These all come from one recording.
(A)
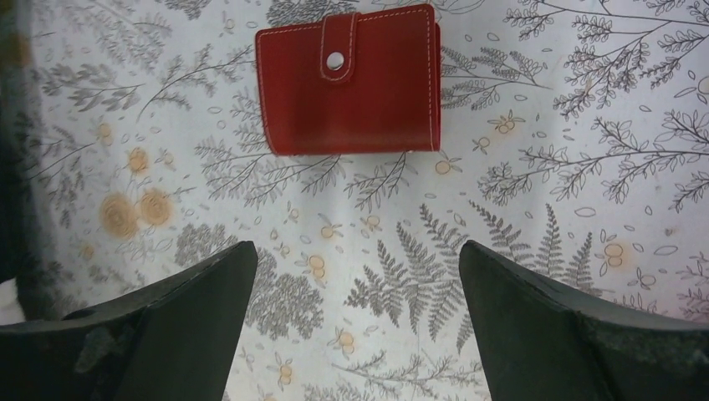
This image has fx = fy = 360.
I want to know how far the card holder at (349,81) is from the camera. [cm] 20.0 cm
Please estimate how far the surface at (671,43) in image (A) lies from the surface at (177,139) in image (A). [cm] 30.6 cm
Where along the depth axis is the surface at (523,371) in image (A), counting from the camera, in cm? 9.1 cm
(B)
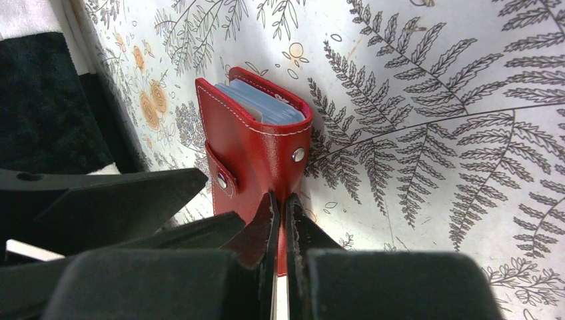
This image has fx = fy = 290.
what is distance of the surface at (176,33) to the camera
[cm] 19.4 cm
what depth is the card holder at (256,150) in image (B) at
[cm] 12.6 cm
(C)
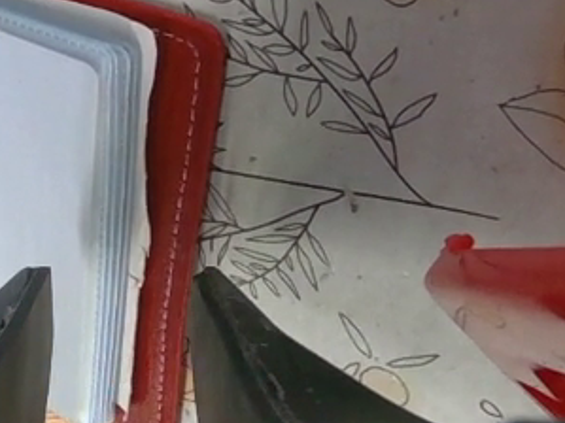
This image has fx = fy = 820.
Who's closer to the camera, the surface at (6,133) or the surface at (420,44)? The surface at (420,44)
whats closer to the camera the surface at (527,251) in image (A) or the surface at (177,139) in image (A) The surface at (527,251) in image (A)
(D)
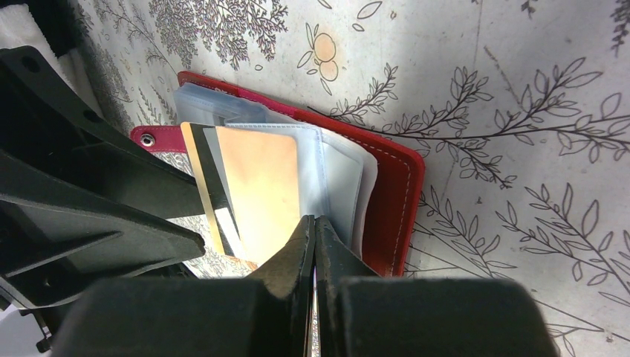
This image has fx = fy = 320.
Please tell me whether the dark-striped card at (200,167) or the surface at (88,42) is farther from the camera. The surface at (88,42)
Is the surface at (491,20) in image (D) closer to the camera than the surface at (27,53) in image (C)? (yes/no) Yes
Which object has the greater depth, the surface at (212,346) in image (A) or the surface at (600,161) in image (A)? The surface at (600,161) in image (A)
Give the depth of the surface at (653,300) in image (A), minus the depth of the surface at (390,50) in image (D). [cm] 10.5 cm
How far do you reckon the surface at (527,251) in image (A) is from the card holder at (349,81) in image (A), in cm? 14.4 cm
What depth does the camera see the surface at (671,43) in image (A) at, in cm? 17.9 cm
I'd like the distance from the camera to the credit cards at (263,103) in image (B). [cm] 14.0 cm
